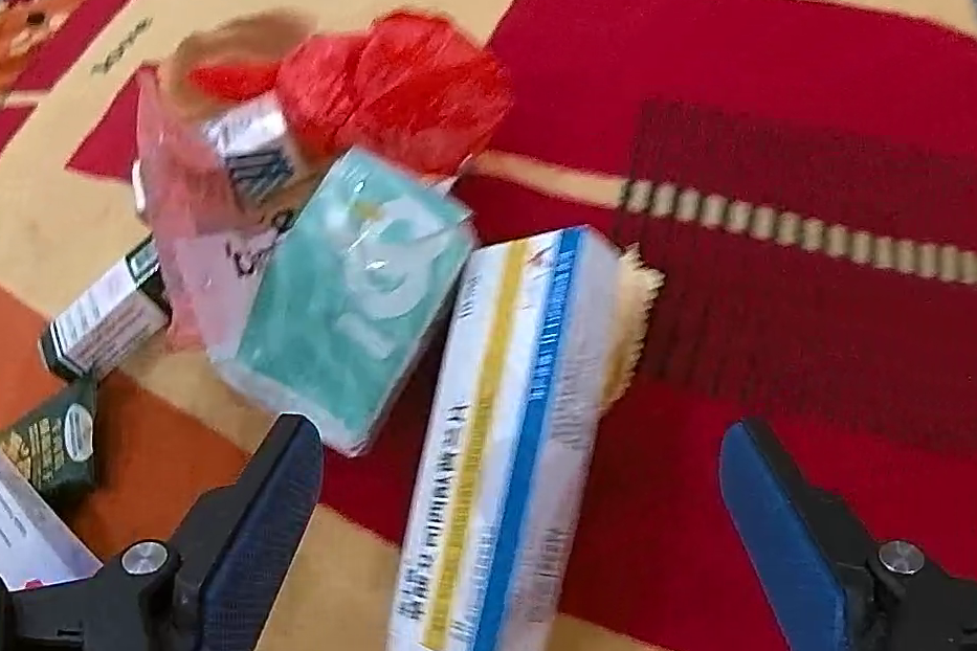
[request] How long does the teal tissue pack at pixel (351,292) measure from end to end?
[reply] Around 3.0 inches.
